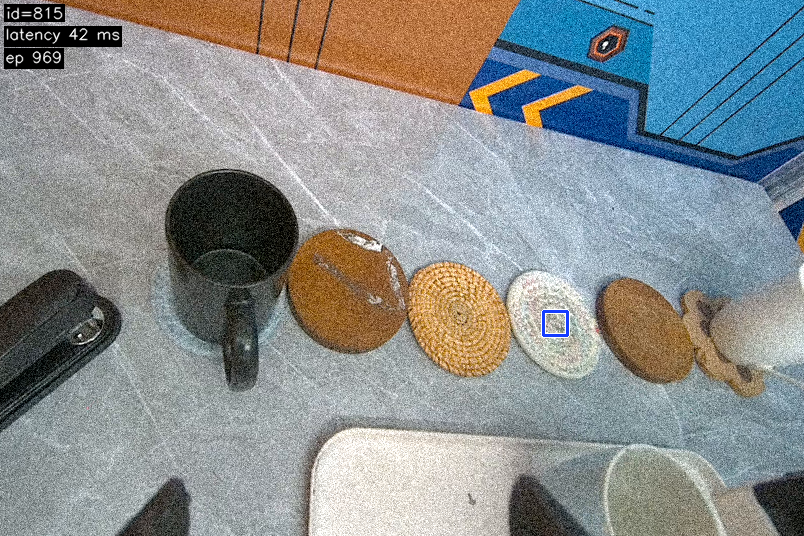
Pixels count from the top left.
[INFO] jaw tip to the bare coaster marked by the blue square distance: 394 millimeters
